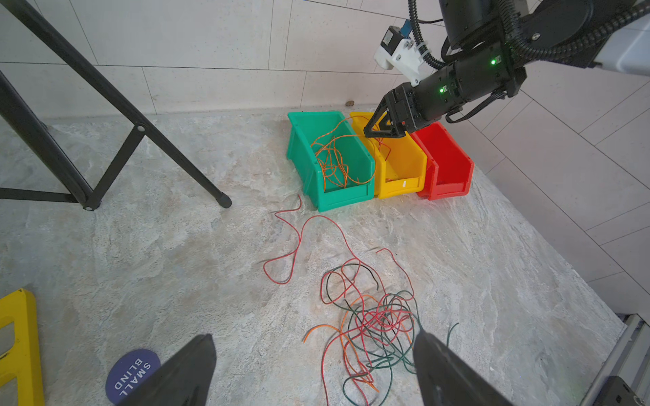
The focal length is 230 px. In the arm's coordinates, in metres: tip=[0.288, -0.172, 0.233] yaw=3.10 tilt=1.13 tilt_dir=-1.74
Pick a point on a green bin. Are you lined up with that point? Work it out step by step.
Green bin: pixel (310, 124)
Spot straight below the gripper: (267, 376)
Gap right in the picture ≈ 0.029 m
Gap up in the picture ≈ 0.386 m
Picture right, in the arm's axes = (cos(yaw), sin(yaw)) = (cos(3.10), sin(3.10)) = (-0.999, 0.042)
Picture up, in the arm's axes = (-sin(yaw), cos(yaw)) = (-0.042, -0.999)
Move = gap right × picture right + gap up × picture up = 0.029 × (-0.999, 0.042) + 0.386 × (-0.042, -0.999) = (-0.045, -0.384) m
New position = tip + move = (0.288, -0.172) + (-0.045, -0.384) = (0.243, -0.556) m
Length of the move = √((-0.045)² + (-0.384)²) = 0.387 m
Lined up (within 0.02 m)? 0.387 ≥ 0.02, so no
